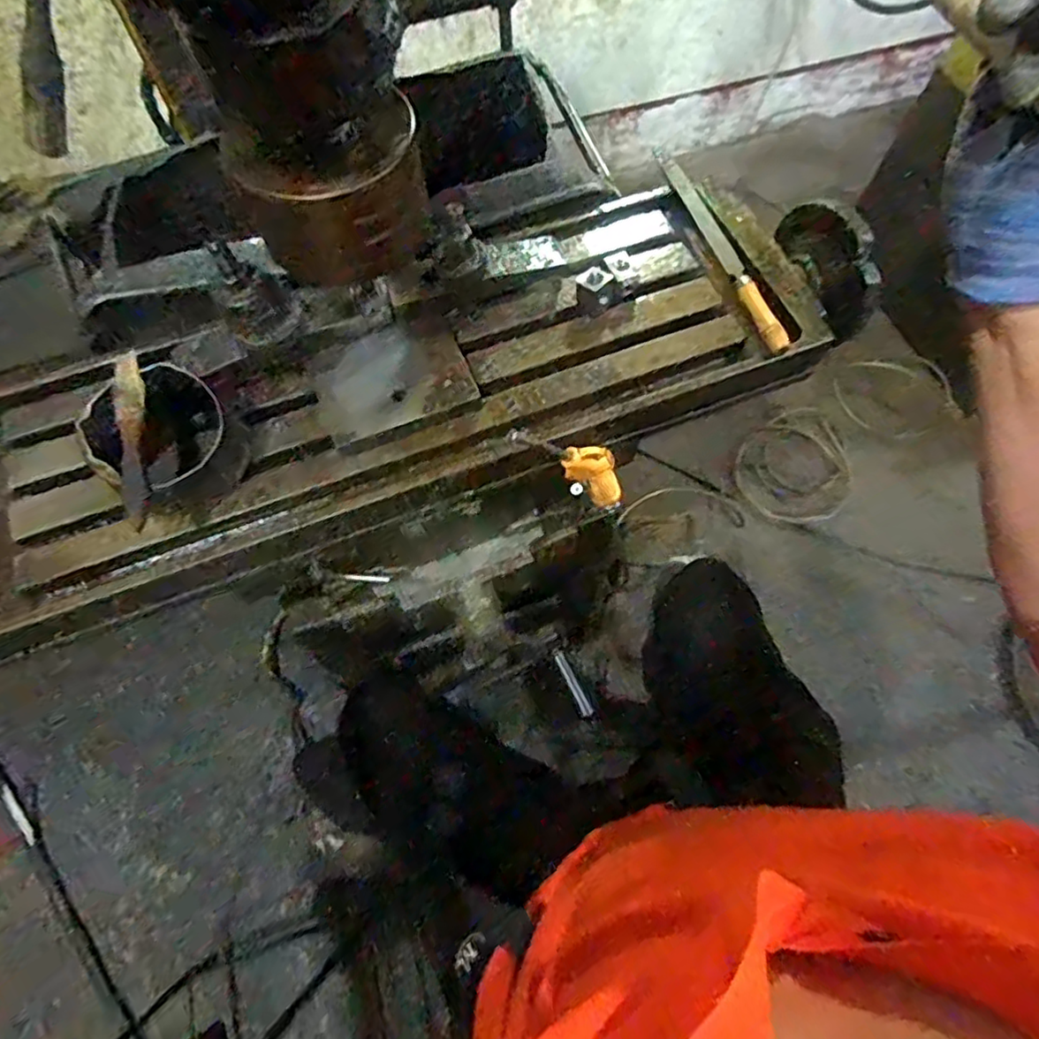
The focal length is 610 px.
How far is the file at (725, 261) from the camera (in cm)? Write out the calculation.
Edge pixels: (658, 153), (784, 352)
True size across the view ≈ 23.4 cm
Apparent size = √((784 - 658)² + (352 - 153)²) = 236 px
Depth = focal length · true size / apparent size = 610 · 23.4 / 236 = 60.5 cm
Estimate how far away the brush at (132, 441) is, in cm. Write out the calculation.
Edge pixels: (128, 352), (135, 530)
True size across the view ≈ 13.8 cm
Apparent size = √((135 - 128)² + (530 - 352)²) = 178 px
Depth = focal length · true size / apparent size = 610 · 13.8 / 178 = 47.3 cm
